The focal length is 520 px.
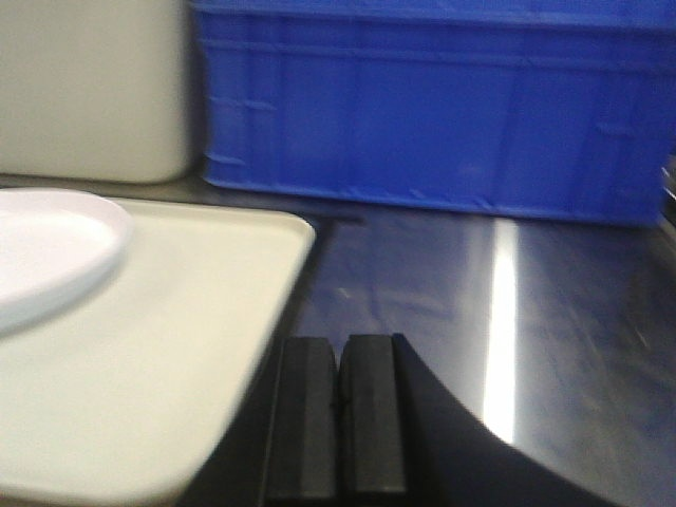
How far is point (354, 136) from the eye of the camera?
1.476 ft

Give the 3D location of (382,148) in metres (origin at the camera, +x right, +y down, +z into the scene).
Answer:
(0.041, -0.078, 0.451)

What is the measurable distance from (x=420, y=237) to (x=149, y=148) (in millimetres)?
262

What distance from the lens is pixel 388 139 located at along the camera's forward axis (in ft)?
1.463

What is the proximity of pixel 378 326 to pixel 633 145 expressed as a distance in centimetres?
25.5

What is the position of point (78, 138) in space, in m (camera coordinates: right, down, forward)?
(-0.235, -0.091, 0.481)

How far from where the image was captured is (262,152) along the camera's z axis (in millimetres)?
472

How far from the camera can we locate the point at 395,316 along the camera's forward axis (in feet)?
1.044

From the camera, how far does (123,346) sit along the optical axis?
0.277m

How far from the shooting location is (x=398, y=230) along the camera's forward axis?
42.5 cm

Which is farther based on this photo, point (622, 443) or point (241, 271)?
point (241, 271)

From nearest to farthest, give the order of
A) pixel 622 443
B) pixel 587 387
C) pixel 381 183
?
pixel 622 443
pixel 587 387
pixel 381 183

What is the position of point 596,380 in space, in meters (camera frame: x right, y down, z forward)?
(0.136, 0.075, 0.275)

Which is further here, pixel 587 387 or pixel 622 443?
pixel 587 387

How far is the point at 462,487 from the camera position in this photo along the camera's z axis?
0.204ft

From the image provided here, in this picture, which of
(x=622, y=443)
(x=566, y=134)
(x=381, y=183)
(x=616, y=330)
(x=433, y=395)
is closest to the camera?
(x=433, y=395)

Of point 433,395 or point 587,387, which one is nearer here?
point 433,395

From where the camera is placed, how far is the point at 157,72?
45.5 centimetres

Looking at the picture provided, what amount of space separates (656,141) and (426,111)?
17.4 cm

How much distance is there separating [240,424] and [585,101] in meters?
0.397

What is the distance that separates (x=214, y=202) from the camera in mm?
468

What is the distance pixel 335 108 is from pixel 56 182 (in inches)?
10.97

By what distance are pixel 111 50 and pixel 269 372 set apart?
0.426 m
